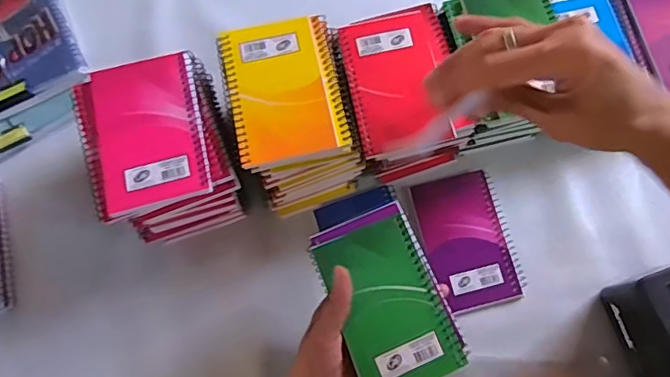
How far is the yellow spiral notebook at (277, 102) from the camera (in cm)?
45.6
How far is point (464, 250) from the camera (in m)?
0.52
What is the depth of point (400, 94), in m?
0.47
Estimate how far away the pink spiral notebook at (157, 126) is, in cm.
44.1
